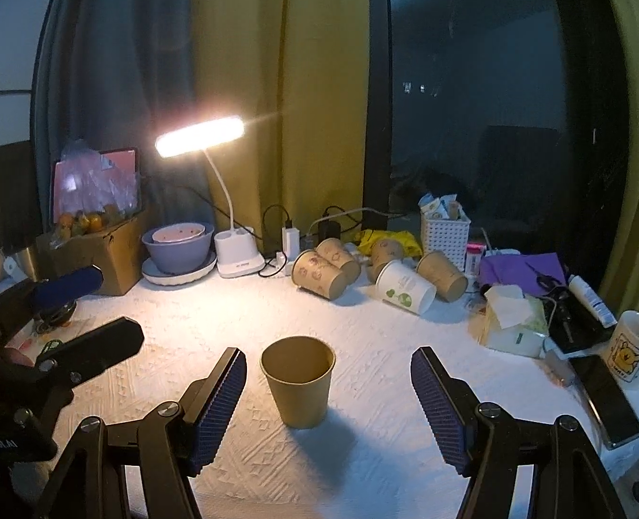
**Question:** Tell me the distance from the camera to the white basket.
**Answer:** 22.7 inches

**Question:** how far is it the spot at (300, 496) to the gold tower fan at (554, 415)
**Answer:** not visible

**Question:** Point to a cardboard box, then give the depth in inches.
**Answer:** (95, 257), 18.0 inches

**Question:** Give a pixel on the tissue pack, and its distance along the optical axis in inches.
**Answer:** (513, 324), 12.6 inches

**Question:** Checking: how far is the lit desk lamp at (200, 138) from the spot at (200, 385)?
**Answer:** 18.0 inches

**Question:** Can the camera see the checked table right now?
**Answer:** no

